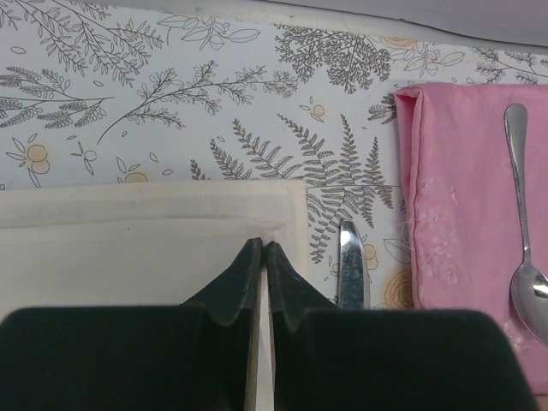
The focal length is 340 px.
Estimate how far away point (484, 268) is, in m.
0.229
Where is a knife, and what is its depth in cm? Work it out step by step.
Location: (354, 294)
Edges: (339, 264), (366, 264)
Apparent size = 366 - 339 = 27 px
Actual size ~ 1.8 cm
Distance from the camera = focal length * actual size / apparent size = 340 * 1.8 / 27 = 22.7 cm
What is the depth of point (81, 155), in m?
0.197
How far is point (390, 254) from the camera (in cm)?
22.7
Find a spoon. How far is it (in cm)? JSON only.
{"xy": [529, 284], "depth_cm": 23.3}
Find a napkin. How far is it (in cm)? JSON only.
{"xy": [457, 177], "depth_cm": 22.2}
